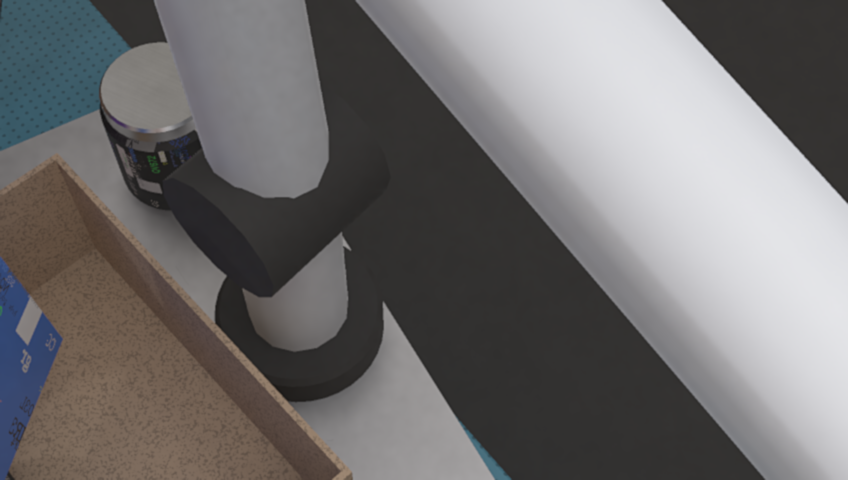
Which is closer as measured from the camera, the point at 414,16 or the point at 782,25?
the point at 414,16

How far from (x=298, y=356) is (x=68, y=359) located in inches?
6.69

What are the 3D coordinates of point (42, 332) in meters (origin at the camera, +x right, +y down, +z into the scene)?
(-0.240, 0.058, 0.744)

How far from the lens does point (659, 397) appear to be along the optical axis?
1.498 metres

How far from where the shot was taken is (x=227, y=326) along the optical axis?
0.820 meters

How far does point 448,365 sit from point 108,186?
0.689m

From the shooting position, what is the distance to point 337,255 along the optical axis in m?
0.743

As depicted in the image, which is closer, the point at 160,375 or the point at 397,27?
the point at 397,27

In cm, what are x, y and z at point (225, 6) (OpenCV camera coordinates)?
(-8.8, -10.4, 52.5)

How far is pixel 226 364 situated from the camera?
29.83 inches

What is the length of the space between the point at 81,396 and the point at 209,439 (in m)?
0.097

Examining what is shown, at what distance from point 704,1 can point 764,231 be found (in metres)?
1.601

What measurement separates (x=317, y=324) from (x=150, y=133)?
17.9cm

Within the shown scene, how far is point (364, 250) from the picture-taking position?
5.254 feet

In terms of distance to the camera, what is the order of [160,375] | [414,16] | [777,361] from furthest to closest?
[160,375]
[414,16]
[777,361]

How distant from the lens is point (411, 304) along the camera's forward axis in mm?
1561

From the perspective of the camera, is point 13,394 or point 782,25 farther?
point 782,25

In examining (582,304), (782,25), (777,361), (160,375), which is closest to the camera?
(777,361)

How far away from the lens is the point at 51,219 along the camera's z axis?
826 mm

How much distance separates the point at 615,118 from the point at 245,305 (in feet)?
1.778

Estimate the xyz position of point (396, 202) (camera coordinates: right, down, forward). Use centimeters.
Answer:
(-3.8, -5.2, 164.1)

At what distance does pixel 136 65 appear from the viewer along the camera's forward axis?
0.847 meters

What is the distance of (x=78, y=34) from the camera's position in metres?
0.996
